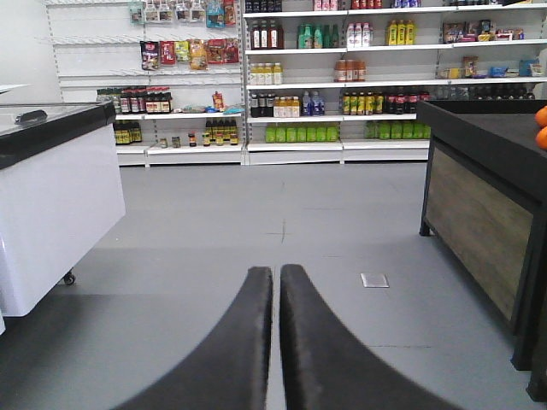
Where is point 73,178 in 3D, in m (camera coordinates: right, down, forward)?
(-0.688, -0.047, 1.486)

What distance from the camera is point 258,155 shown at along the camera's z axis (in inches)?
154.80

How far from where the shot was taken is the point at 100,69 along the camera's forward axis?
413.4cm

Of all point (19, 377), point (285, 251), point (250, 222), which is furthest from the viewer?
point (250, 222)

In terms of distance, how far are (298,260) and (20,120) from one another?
4.473ft

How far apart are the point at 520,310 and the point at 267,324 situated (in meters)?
1.536

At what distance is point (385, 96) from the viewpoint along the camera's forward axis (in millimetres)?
3940

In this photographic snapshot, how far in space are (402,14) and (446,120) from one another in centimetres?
242.1

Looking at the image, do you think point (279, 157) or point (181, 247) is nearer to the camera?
point (181, 247)

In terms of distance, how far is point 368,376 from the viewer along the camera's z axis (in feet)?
0.220

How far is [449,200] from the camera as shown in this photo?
6.495ft

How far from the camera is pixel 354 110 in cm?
392.1

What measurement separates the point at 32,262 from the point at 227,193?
1.993 metres

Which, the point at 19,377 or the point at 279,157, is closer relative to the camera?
the point at 19,377

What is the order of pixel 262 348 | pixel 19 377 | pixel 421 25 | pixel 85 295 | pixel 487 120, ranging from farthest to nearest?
pixel 421 25, pixel 85 295, pixel 487 120, pixel 19 377, pixel 262 348

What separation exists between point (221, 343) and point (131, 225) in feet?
8.974

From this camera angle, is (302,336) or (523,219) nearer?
(302,336)

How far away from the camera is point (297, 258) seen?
218.0cm

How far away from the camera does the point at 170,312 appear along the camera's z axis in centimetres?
176.3

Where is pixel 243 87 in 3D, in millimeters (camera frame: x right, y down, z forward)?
(-267, -1009, 4103)

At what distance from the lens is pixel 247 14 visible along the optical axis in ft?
12.117

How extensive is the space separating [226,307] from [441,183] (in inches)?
46.73

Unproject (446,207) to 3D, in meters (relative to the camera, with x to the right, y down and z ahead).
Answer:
(0.837, 0.075, 2.019)
